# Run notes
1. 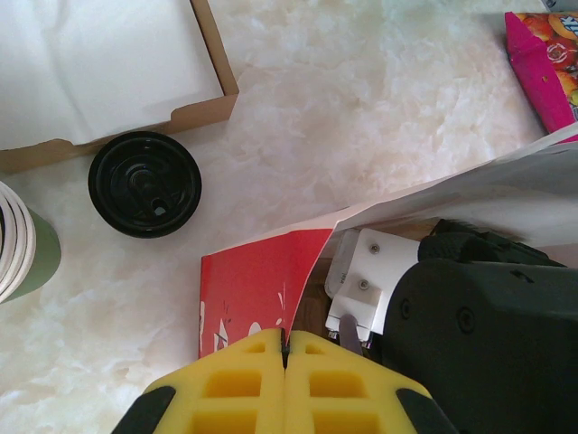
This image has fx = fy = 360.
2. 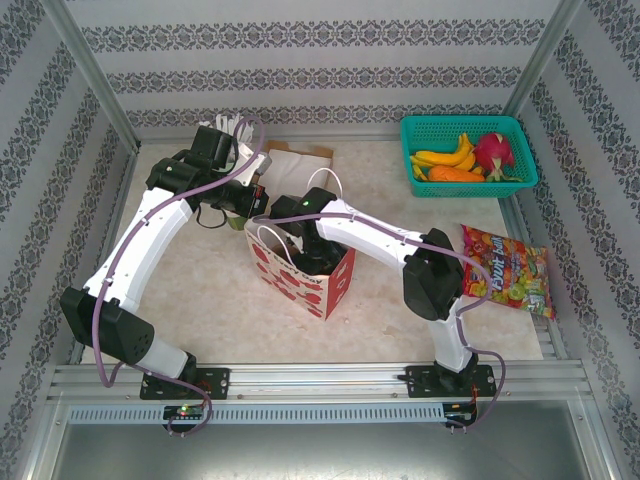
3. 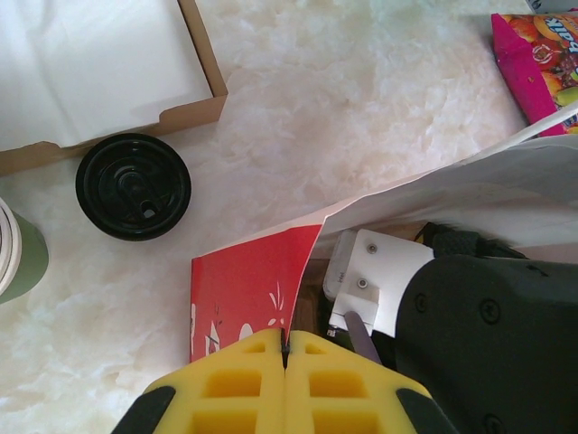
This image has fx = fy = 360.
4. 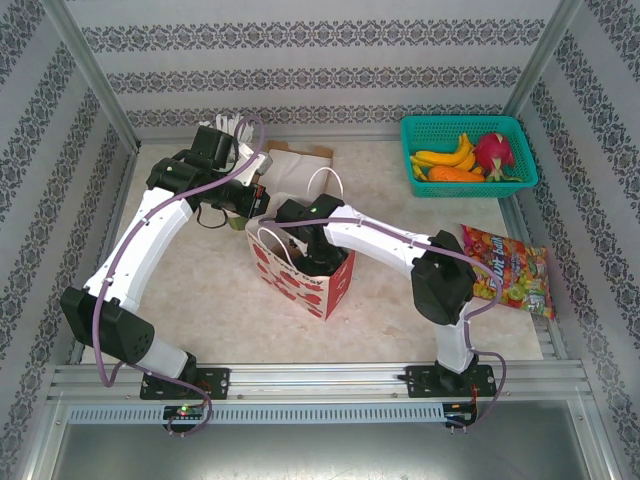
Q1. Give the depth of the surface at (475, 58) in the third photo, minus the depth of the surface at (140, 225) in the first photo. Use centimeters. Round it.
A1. 19 cm

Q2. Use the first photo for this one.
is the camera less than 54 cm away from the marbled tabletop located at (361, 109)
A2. Yes

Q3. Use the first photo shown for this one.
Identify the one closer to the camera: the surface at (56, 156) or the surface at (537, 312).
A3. The surface at (537, 312)

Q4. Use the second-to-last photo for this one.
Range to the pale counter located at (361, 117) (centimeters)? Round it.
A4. Around 42 cm

